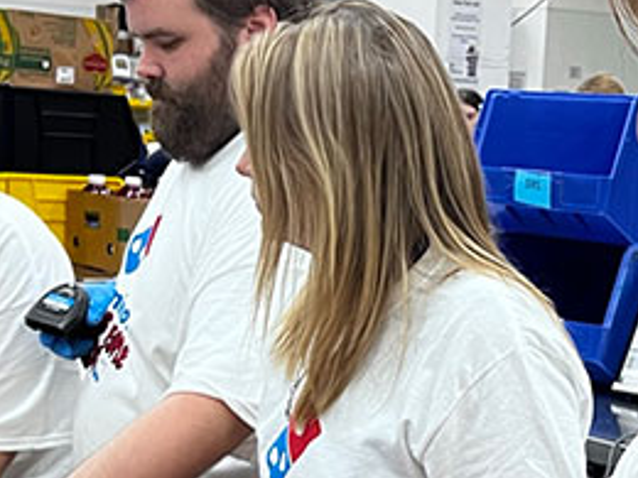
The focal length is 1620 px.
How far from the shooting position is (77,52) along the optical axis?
6.91m

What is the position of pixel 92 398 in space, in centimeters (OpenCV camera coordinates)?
(-26, 18, 189)

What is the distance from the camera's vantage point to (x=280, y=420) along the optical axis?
1.44 meters

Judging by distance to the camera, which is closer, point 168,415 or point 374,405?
point 374,405

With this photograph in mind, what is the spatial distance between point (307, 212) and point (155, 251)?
0.52 m

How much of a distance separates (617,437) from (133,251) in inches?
37.3

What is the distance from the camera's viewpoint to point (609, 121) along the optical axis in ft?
9.91

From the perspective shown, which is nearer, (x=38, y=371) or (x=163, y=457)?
(x=163, y=457)

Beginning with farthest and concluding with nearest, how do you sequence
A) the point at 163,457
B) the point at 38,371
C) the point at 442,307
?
the point at 38,371 → the point at 163,457 → the point at 442,307

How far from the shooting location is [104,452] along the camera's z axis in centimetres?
165

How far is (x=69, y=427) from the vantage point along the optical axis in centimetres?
204

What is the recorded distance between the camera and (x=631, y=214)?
2918 millimetres

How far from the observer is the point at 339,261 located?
1.35 meters

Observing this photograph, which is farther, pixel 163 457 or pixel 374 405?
pixel 163 457

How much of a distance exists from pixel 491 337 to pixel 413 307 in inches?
3.3

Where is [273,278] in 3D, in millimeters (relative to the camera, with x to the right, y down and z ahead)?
(-41, 37, 1512)

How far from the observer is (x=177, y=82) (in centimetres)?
185

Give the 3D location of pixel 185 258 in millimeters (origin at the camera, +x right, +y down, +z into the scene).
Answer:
(-145, 23, 1813)

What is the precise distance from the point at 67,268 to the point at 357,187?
0.82 metres

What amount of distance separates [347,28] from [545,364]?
33 centimetres

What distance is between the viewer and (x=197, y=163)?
1.86 meters

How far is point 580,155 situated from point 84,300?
1.39 m

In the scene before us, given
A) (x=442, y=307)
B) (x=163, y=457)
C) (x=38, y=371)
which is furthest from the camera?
(x=38, y=371)
